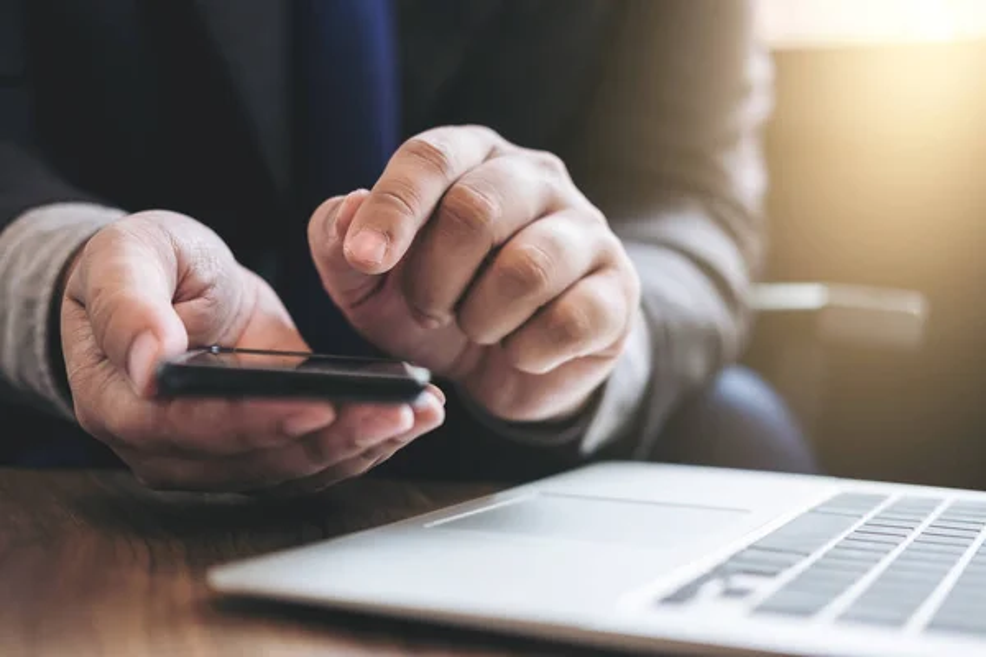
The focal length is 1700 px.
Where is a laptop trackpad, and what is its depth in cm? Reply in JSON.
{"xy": [598, 519], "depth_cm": 65.1}
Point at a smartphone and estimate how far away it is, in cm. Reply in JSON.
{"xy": [288, 376], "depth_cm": 55.1}
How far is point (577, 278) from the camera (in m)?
0.726
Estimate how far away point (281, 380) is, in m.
0.551
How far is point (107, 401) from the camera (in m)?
0.647
